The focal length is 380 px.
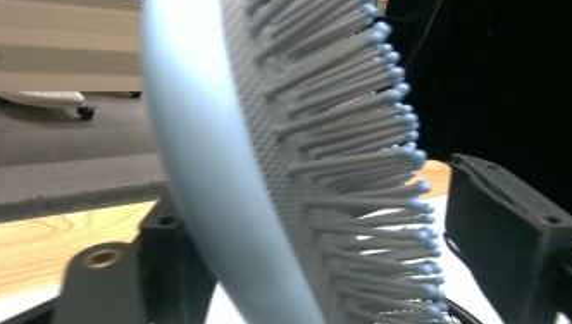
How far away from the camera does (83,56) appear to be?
3.709 feet

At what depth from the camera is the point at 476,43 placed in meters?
1.287

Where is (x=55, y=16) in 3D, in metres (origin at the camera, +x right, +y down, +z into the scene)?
(-0.628, -0.399, 1.042)

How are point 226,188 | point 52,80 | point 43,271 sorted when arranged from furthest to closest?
1. point 52,80
2. point 43,271
3. point 226,188

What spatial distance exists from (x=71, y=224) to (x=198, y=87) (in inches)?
12.04

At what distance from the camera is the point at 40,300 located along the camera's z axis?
9.12 inches

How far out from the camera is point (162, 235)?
0.076 metres

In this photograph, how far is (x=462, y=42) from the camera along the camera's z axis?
50.00 inches

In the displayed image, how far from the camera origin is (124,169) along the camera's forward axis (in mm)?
1402

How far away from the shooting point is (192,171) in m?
0.065

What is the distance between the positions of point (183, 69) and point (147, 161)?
150.9 centimetres

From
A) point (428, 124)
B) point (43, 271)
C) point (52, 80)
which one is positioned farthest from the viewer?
point (428, 124)

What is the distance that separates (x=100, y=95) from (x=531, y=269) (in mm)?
2075

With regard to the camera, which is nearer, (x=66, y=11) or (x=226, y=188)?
(x=226, y=188)

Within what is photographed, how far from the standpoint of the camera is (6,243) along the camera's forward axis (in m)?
0.285

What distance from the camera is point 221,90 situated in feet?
0.212

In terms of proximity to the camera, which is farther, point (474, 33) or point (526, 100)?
point (474, 33)

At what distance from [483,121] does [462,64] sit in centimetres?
21.8

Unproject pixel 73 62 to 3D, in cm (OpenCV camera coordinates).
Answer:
(-62.9, -29.4, 112.8)

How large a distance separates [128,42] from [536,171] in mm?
1338

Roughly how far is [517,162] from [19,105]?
77.45 inches

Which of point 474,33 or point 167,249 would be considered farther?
point 474,33

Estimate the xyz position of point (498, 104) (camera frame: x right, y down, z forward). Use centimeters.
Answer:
(72.7, -19.8, 124.1)
